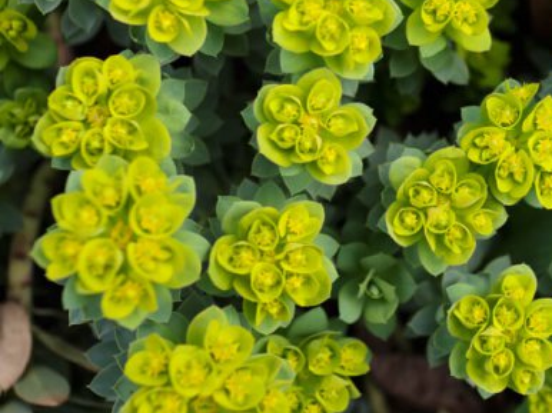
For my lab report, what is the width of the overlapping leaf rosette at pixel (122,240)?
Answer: 6.8 centimetres
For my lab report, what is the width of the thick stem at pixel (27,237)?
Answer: 1.0 centimetres
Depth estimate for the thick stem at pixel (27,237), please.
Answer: 76.0 centimetres
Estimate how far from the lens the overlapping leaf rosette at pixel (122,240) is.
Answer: 60.2 centimetres
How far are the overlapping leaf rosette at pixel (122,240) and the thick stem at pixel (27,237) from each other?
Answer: 17.4 centimetres
